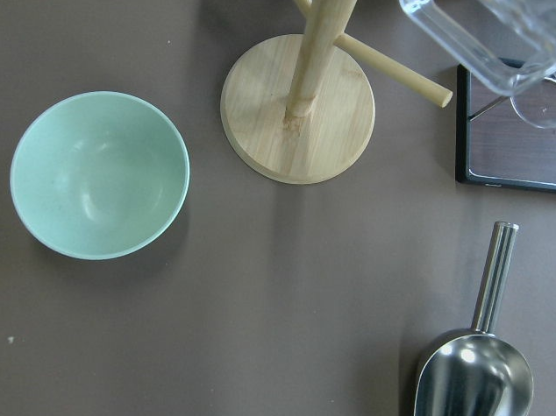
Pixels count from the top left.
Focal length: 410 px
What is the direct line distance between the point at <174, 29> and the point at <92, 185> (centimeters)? 17.3 cm
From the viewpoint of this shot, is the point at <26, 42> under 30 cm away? No
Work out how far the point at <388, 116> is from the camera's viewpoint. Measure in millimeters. 406 mm
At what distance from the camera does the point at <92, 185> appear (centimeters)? 35.6 cm
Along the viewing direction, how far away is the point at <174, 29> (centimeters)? 40.0 cm
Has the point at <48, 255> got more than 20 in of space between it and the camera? No
